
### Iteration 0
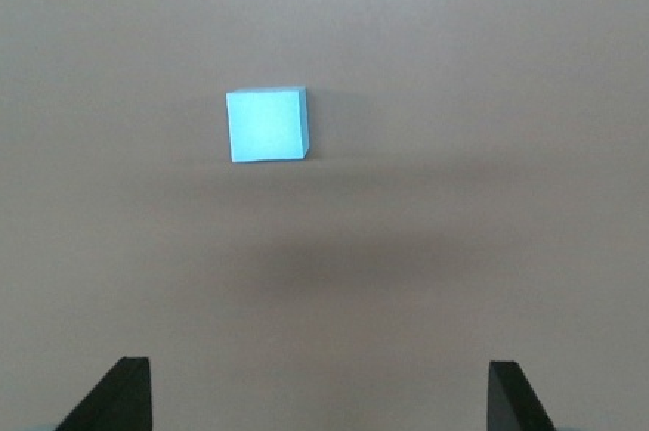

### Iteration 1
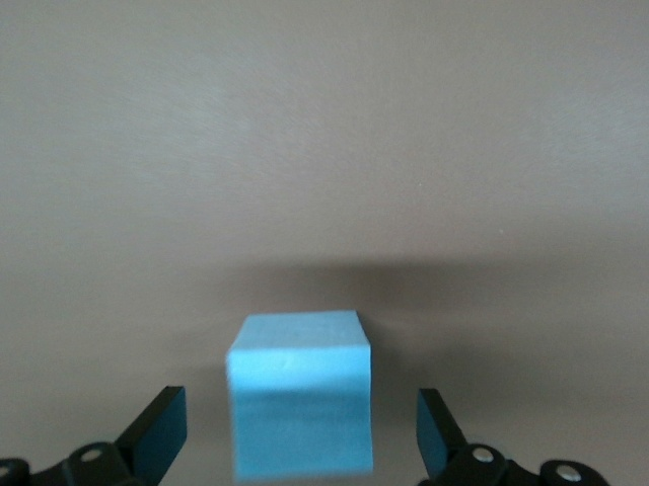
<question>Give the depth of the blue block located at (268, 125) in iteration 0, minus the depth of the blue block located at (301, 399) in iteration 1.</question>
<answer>36.4 centimetres</answer>
